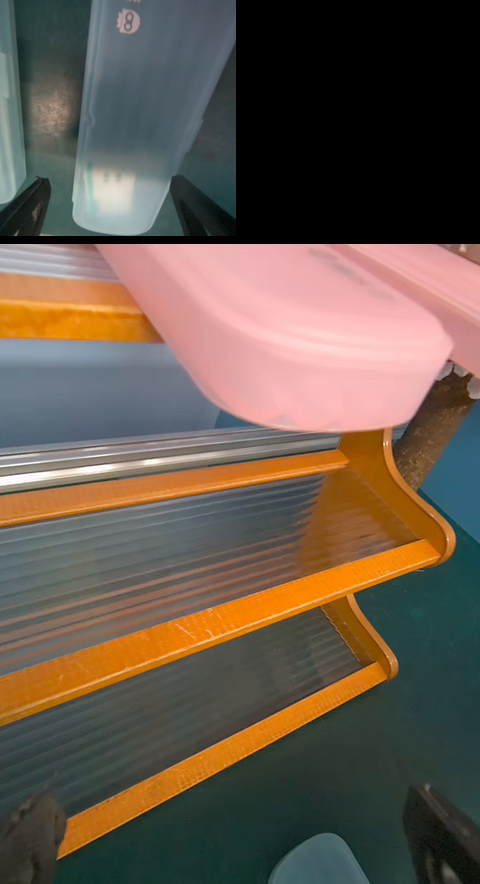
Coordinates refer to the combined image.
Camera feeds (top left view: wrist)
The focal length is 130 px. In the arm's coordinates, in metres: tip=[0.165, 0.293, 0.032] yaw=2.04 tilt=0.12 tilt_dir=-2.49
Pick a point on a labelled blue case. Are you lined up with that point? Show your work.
Labelled blue case: pixel (144, 91)
Spot straight below the gripper: (109, 170)
Offset right in the picture ~ 0.024 m
Offset up in the picture ~ 0.062 m
Picture right, in the arm's axes = (cos(yaw), sin(yaw)) = (cos(2.04), sin(2.04)) = (-0.452, 0.892)
Picture up, in the arm's axes = (-sin(yaw), cos(yaw)) = (-0.892, -0.452)
Move = offset right * picture right + offset up * picture up = 0.024 * (-0.452, 0.892) + 0.062 * (-0.892, -0.452) = (-0.066, -0.007) m
Goal = tip + move = (0.165, 0.293) + (-0.066, -0.007) = (0.099, 0.286) m
Distance to move = sqrt((-0.066)**2 + (-0.007)**2) = 0.066 m
Lined up (within 0.02 m)? 0.066 >= 0.02, so no
